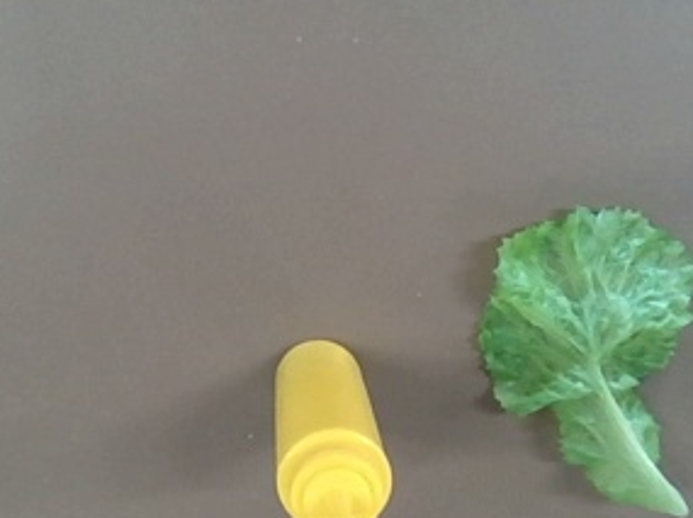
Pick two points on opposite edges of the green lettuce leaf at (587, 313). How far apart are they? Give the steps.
Real size ~ 14.2 cm
Endpoints: (581, 469), (592, 209)
Apparent size = sqrt((592 - 581)**2 + (469 - 209)**2) = 260 px
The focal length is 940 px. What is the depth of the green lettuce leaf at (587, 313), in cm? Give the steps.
Depth = focal length * real size / apparent size = 940 * 14.2 / 260 = 51.3 cm
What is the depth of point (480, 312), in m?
0.515
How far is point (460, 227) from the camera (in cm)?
50.3
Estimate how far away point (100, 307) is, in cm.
51.6
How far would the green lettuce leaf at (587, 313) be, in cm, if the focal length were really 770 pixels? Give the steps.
Depth = focal length * real size / apparent size = 770 * 14.2 / 260 = 42.1 cm
